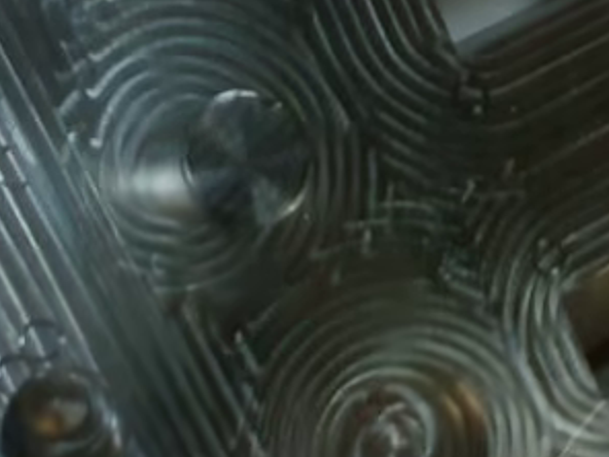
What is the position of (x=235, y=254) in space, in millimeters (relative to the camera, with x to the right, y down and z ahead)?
(-11, 4, 197)

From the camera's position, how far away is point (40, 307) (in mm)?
189

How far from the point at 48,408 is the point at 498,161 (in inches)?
3.25

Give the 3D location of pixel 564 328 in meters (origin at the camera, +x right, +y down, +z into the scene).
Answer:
(0.045, 0.017, 0.214)

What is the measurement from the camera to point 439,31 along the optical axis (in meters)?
0.205

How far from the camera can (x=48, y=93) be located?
0.618 feet

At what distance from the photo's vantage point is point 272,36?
0.197 meters

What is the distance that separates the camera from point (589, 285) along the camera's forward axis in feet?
0.729

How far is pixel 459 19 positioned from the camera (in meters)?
0.228

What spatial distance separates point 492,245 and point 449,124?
0.021 m

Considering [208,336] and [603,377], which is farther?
[603,377]

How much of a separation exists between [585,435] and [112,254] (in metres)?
0.088

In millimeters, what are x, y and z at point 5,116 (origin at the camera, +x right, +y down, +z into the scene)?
(-43, -16, 187)

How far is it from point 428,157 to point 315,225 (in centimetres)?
2.2

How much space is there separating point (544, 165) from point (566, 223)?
0.011 meters

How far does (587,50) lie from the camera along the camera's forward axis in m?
0.212

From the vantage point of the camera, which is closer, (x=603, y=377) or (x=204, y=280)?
(x=204, y=280)

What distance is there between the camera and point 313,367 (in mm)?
201

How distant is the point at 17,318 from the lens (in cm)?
18.8

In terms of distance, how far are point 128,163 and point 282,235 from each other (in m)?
0.026

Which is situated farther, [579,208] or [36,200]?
[579,208]
